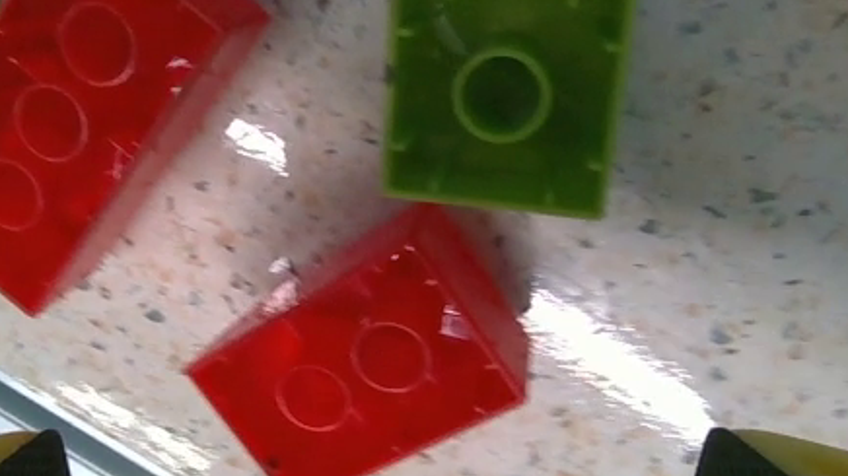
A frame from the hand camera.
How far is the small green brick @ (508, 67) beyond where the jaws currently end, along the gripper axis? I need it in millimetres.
35

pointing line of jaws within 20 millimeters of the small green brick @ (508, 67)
No

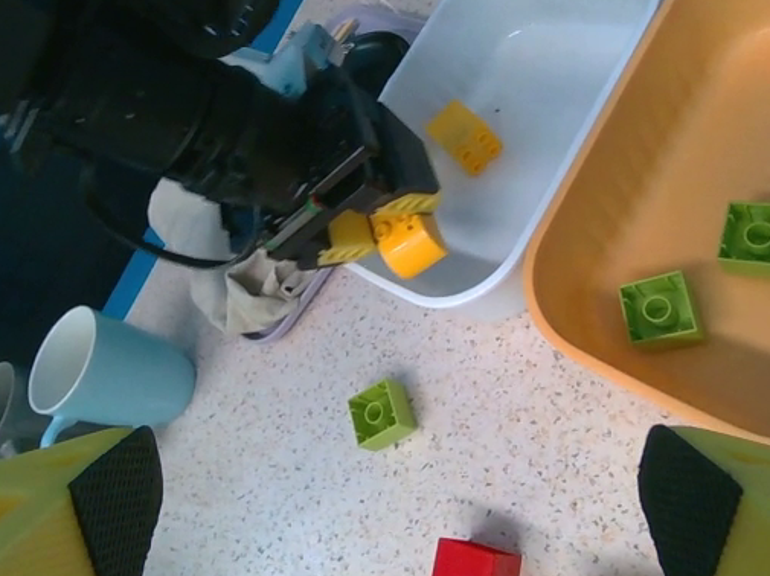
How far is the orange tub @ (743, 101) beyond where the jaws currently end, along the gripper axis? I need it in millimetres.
264

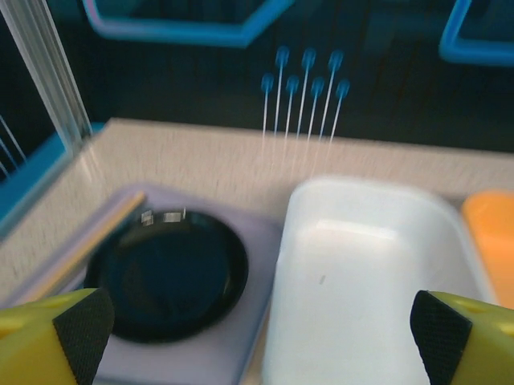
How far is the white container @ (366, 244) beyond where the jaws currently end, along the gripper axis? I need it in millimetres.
215

